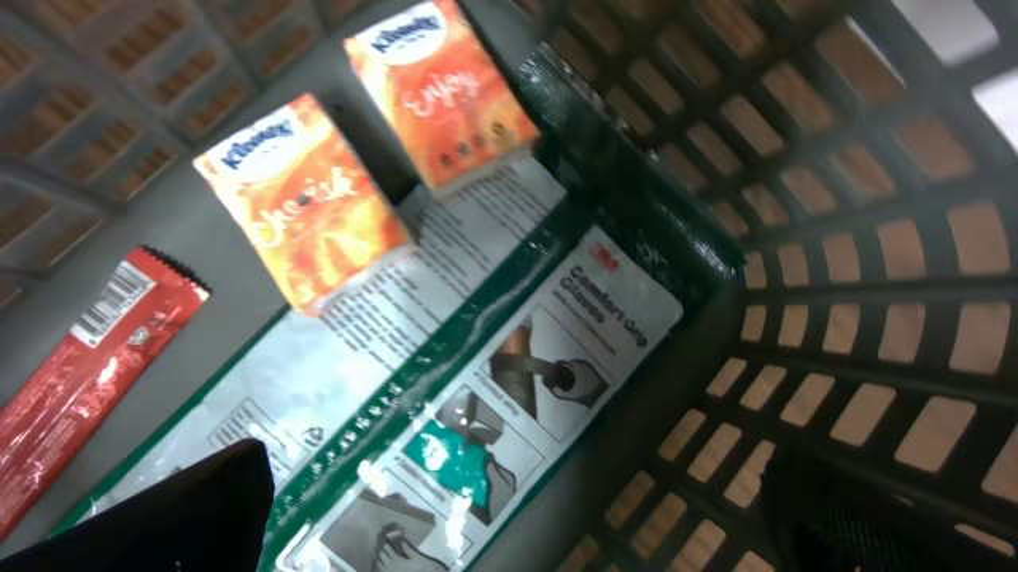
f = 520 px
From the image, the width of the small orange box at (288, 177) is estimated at 5.0 centimeters.
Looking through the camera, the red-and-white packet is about 19.6 centimeters away.
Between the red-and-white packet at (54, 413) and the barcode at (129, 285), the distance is 5.5 centimeters.
